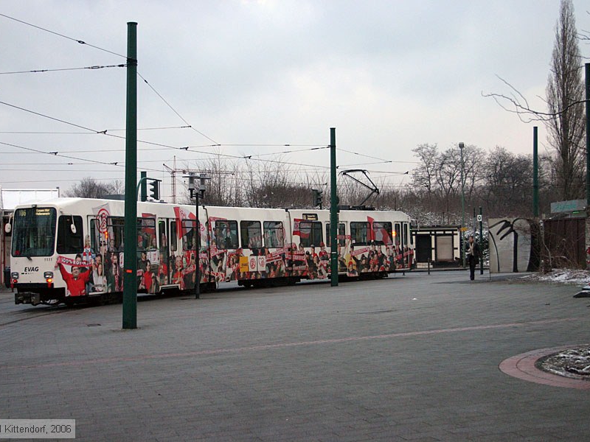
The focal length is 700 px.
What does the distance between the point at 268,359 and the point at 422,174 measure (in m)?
64.0

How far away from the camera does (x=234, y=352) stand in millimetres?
11122

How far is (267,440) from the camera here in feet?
19.6

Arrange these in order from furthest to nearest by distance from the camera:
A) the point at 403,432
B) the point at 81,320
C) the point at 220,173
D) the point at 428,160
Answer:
the point at 428,160
the point at 220,173
the point at 81,320
the point at 403,432

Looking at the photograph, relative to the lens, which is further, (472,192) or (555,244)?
(472,192)

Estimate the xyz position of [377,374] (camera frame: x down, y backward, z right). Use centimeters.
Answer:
(193, -882, 103)

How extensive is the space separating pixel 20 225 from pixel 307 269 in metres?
14.3

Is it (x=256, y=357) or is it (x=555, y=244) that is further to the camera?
(x=555, y=244)

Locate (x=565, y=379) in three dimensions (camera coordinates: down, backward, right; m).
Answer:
(1.87, -8.31, 3.20)

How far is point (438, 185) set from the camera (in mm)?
72051

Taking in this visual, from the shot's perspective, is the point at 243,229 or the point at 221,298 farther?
the point at 243,229

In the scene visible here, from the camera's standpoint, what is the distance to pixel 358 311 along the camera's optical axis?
17363mm

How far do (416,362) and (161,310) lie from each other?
39.5 ft

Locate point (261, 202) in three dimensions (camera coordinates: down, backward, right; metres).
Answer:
(-1.46, -54.44, -2.61)

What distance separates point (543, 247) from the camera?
1120 inches

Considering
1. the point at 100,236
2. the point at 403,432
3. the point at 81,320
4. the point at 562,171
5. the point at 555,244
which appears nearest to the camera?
the point at 403,432

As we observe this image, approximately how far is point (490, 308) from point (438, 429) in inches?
447

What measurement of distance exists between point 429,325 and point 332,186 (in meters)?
15.8

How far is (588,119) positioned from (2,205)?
95.8 feet

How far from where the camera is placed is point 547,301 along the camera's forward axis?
18155 mm

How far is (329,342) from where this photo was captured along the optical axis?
1186cm

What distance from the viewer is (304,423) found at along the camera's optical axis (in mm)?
6541

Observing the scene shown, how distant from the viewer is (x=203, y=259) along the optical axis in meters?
27.8
